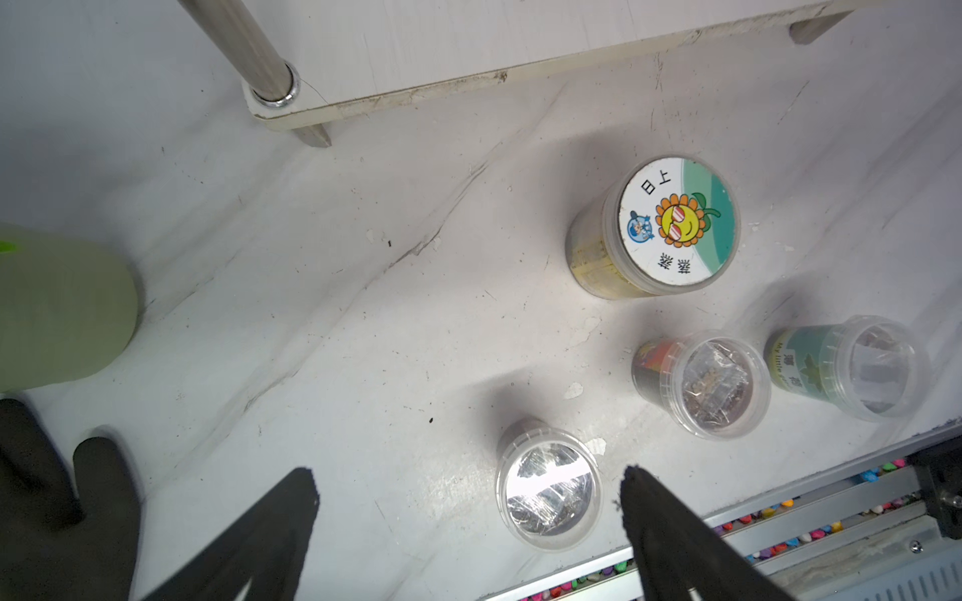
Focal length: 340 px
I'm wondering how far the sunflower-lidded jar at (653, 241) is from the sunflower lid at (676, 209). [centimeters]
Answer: 2.5
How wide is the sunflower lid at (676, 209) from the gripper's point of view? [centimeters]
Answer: 7.6
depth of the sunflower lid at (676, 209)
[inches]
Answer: 8.2
